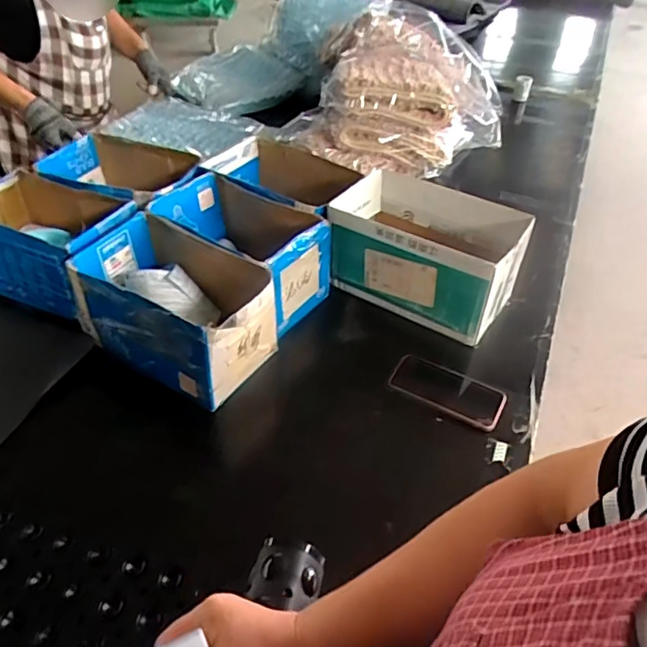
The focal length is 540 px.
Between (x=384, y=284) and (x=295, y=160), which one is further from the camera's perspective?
(x=295, y=160)

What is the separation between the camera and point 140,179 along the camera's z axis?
3.898 ft

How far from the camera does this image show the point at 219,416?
779mm

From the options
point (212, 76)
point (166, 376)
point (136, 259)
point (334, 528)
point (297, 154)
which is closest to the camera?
point (334, 528)

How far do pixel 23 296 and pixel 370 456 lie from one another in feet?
2.159

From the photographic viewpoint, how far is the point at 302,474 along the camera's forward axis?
27.70 inches

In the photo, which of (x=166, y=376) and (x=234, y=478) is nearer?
(x=234, y=478)

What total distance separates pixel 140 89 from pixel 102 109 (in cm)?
17.5

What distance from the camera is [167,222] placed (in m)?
0.867

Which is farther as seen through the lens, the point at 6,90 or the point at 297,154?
the point at 6,90

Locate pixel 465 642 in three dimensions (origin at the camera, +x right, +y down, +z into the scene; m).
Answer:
(0.068, 0.155, 0.261)

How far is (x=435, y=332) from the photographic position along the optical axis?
35.85 inches

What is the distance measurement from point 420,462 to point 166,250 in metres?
0.541

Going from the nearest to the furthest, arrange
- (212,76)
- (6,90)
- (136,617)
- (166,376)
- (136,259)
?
(136,617)
(166,376)
(136,259)
(6,90)
(212,76)

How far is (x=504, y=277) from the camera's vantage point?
83.6 centimetres

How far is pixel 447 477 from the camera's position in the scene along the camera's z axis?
70.6 centimetres

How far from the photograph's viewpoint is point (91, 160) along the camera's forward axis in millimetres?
1144

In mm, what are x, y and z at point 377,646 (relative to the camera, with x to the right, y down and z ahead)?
(40, 237, 396)

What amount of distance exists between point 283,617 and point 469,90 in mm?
1440

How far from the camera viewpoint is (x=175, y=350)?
2.420 ft

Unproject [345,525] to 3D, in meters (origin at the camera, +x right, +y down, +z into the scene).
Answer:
(0.026, 0.245, 0.653)

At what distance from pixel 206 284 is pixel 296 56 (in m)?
1.256

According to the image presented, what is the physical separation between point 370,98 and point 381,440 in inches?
33.15
